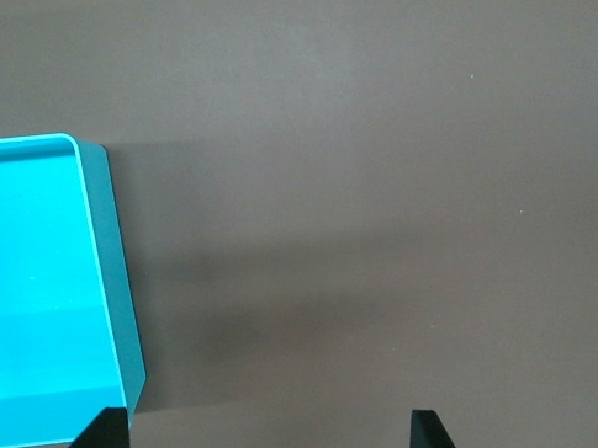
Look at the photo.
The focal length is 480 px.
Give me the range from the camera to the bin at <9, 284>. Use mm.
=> 569 millimeters
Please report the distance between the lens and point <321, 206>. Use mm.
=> 573 millimeters
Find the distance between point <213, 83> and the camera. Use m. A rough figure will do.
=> 0.54 meters
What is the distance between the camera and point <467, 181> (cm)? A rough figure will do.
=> 58 centimeters
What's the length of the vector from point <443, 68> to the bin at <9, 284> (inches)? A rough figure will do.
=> 23 inches
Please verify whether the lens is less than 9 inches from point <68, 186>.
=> No
